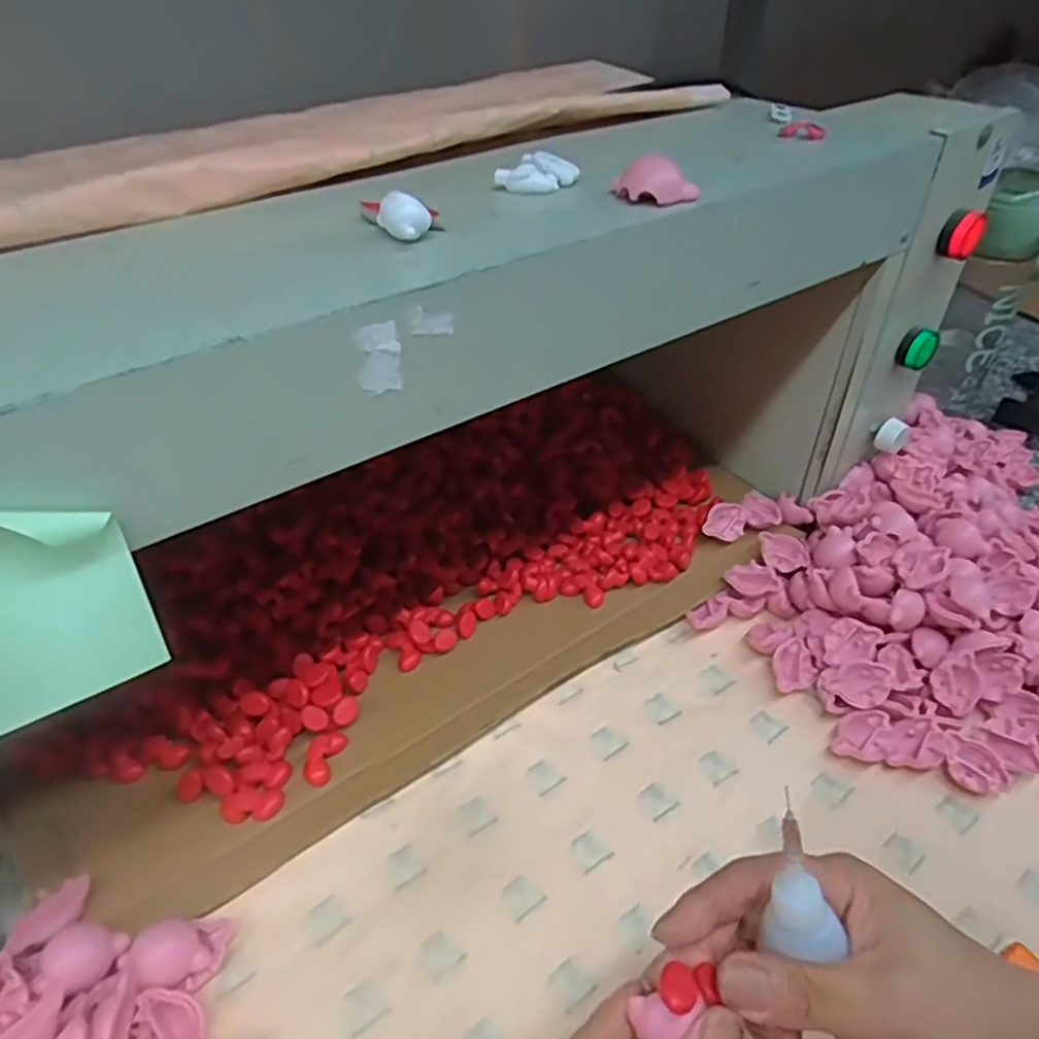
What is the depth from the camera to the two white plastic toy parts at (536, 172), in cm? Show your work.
Opposite edges: (494, 172), (580, 172)
Physical size across the view ≈ 4.0 cm
Size in the image = 580 − 494 = 86 px
Focal length ≈ 700 px
Depth = focal length × physical size ÷ size in the image = 700 × 4.0 ÷ 86 = 32.6 cm
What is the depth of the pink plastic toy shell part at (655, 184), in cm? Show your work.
Opposite edges: (612, 184), (699, 194)
Physical size across the view ≈ 3.8 cm
Size in the image = √((699 − 612)² + (194 − 184)²) = 88 px
Depth = focal length × physical size ÷ size in the image = 700 × 3.8 ÷ 88 = 30.2 cm
